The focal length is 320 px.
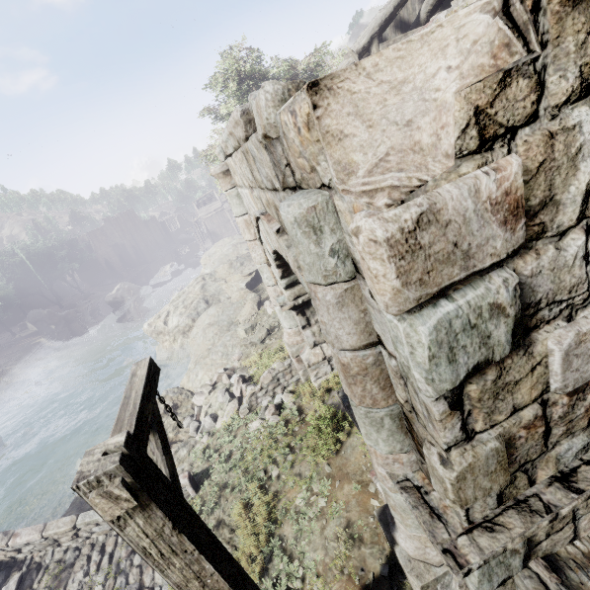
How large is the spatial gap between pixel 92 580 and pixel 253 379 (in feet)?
20.0

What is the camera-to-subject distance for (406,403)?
2570 millimetres

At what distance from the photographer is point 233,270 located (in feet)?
76.8

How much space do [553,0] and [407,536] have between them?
15.7 ft

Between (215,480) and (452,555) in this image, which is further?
(215,480)

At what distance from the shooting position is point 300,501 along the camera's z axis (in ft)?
20.5

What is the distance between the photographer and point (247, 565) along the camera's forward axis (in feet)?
19.2

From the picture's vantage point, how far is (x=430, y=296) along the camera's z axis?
1.67 m

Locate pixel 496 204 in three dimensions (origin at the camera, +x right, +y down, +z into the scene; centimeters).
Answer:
(102, -46, 162)

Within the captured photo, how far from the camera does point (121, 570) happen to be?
282 inches

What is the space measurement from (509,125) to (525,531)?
2900 millimetres

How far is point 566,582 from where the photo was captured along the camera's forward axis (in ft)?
9.87

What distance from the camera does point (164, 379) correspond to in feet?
61.9

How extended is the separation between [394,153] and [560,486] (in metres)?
3.02

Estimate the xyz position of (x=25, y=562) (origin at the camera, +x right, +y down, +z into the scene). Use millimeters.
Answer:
(-6508, 6453, 7535)

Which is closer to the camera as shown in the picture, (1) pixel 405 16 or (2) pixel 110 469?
(2) pixel 110 469

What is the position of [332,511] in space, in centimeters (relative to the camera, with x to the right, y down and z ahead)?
(67, 388, 567)

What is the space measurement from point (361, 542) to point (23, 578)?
26.6 feet

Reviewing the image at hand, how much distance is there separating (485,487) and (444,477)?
40 cm

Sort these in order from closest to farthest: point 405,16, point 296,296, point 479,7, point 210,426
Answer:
point 479,7, point 296,296, point 210,426, point 405,16

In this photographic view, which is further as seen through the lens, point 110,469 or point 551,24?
point 110,469

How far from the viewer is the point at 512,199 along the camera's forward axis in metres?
1.64

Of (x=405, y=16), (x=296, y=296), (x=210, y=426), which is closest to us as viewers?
(x=296, y=296)
